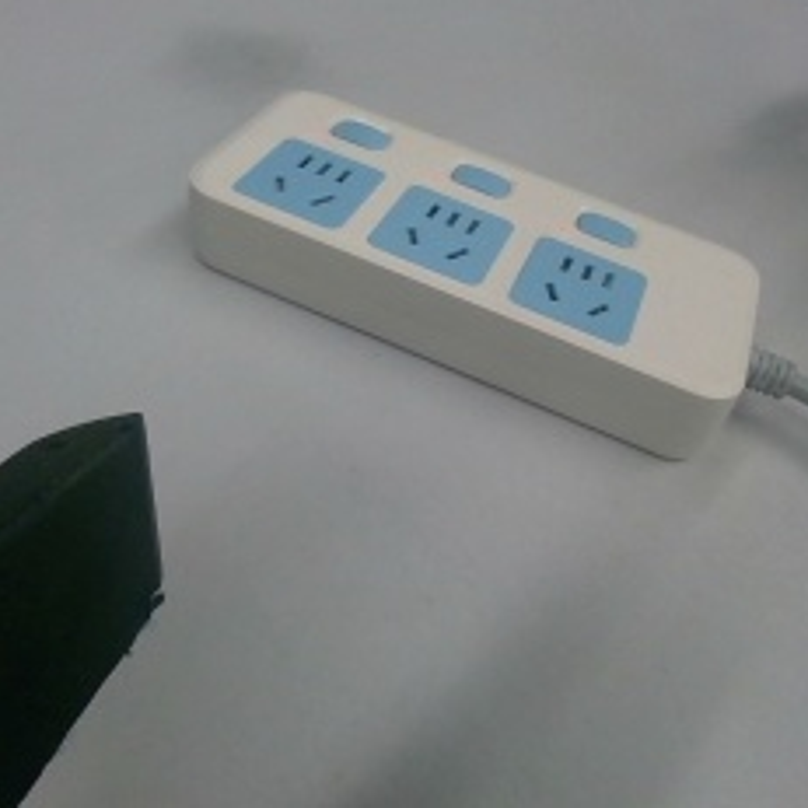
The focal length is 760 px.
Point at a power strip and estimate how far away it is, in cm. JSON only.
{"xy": [477, 264], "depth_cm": 21.1}
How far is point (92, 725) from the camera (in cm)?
14.4
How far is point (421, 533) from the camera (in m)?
0.186
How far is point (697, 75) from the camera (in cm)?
39.3
